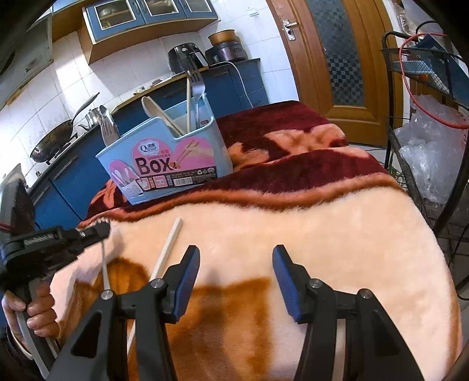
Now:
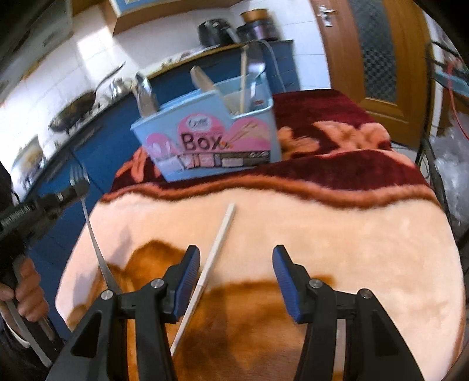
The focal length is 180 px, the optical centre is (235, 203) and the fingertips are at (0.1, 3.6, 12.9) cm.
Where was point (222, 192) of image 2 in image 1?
[173, 209]
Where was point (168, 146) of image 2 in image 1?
[126, 171]
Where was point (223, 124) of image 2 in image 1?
[168, 146]
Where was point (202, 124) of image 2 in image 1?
[152, 148]
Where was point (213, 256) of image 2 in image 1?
[158, 269]
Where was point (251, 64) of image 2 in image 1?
[194, 87]
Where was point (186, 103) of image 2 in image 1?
[136, 130]
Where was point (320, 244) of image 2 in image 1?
[256, 248]
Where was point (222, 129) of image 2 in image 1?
[168, 151]
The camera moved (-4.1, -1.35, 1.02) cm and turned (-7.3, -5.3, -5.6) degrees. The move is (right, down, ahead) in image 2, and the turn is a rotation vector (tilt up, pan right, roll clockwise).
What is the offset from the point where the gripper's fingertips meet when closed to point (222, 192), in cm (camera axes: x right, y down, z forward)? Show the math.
Match in image 1: (173, 209)
Lens distortion: too large to triangulate
Estimated depth ≈ 21.0 cm
Right of the camera = (x − centre x) × depth ÷ focal length = (222 − 235) × 21.0 ÷ 180 = -1.5 cm
Down from the camera = (y − centre y) × depth ÷ focal length = (192 − 203) × 21.0 ÷ 180 = -1.3 cm
Offset = (right, down, depth) − fingertips = (-1.5, -1.3, 21.0) − (0.1, 3.6, 12.9) = (-1.6, -4.9, 8.1) cm
Would the fingertips close on that exact spot? no
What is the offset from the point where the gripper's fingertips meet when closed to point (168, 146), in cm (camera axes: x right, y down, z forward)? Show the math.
Match in image 1: (126, 171)
Lens distortion: too large to triangulate
Estimated depth ≈ 22.0 cm
Right of the camera ≈ -8.9 cm
Down from the camera ≈ -7.7 cm
Offset = (right, down, depth) − fingertips = (-8.9, -7.7, 22.0) − (0.1, 3.6, 12.9) = (-9.0, -11.3, 9.1) cm
Would the fingertips close on that exact spot? no
